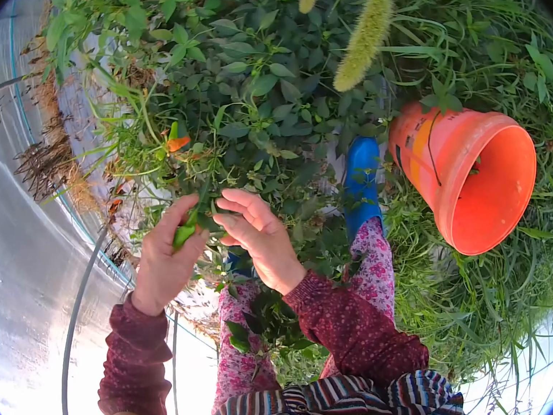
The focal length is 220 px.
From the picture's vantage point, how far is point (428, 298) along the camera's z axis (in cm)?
93.6

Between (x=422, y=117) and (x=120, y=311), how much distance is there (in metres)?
0.672

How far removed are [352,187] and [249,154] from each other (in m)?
0.267

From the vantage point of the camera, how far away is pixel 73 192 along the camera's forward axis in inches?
26.02

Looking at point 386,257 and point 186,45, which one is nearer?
point 186,45

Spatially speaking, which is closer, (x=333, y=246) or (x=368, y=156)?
(x=333, y=246)

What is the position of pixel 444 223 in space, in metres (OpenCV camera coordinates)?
(0.318, 0.028, 0.332)

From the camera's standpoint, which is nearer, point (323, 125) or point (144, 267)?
point (144, 267)

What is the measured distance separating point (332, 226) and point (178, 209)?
1.856ft

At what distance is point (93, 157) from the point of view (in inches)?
23.15

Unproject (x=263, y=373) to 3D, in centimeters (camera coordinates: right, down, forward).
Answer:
(-2.6, 35.4, 37.6)

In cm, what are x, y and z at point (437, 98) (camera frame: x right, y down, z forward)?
(31.5, -21.4, 30.8)

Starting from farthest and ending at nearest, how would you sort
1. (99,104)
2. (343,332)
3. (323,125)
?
(99,104) → (323,125) → (343,332)

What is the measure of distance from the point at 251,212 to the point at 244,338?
268mm

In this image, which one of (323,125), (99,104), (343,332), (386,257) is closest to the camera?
(343,332)

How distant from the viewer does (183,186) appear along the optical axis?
550 millimetres

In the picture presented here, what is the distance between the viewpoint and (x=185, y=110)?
1.489 ft

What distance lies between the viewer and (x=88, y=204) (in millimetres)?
707

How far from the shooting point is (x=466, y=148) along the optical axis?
252 millimetres

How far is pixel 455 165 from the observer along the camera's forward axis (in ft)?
0.912

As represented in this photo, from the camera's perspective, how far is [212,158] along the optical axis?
403 mm

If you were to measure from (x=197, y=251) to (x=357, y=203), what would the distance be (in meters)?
0.377

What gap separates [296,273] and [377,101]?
1.399ft
